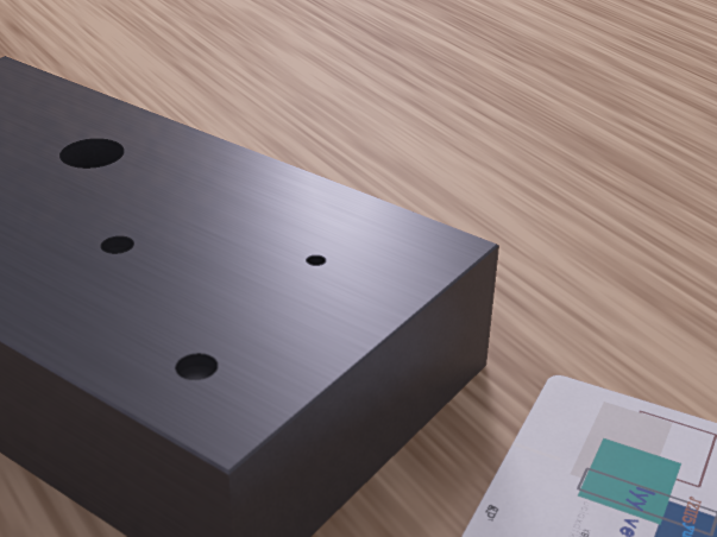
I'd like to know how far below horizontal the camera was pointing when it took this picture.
34 deg

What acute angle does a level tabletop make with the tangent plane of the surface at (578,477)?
0 deg

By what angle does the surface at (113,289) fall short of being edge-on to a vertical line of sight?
90 deg

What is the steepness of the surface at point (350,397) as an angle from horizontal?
90 deg

